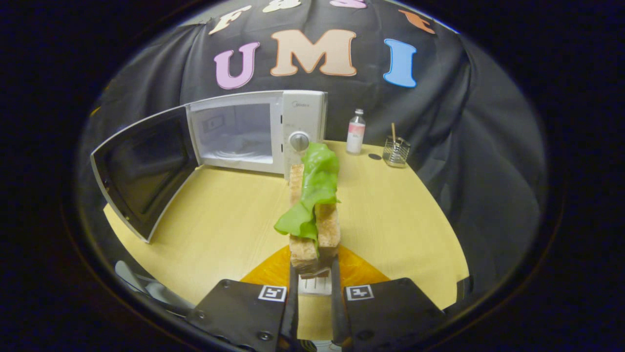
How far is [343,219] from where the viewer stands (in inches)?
12.86

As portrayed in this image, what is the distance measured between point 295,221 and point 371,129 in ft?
2.25

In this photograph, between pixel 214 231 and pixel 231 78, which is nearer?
pixel 214 231

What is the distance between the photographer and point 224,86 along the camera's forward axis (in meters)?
0.56

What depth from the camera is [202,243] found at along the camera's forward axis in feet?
0.75

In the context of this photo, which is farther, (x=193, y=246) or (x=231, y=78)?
(x=231, y=78)

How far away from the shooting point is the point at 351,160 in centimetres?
56.2

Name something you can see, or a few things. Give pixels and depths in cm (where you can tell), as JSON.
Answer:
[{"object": "sandwich", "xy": [315, 210]}, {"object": "table", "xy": [219, 225], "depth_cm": 27.7}, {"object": "white microwave", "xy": [254, 132], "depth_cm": 40.6}, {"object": "wire holder", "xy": [396, 150]}, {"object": "plastic bottle", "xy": [356, 132], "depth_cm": 54.6}]

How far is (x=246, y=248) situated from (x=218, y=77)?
86.3cm

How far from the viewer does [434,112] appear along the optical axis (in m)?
0.53

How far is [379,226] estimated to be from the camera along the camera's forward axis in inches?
12.22

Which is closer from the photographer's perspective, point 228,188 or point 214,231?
point 214,231

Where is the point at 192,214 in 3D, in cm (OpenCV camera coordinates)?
(-28.8, 9.6, 28.5)

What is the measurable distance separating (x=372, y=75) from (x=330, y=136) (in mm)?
383

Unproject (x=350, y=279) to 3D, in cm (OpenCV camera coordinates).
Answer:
(2.4, 7.3, 8.0)

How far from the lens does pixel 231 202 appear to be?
339 millimetres

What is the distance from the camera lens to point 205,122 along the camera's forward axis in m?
0.36

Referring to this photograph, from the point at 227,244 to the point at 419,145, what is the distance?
0.90 metres
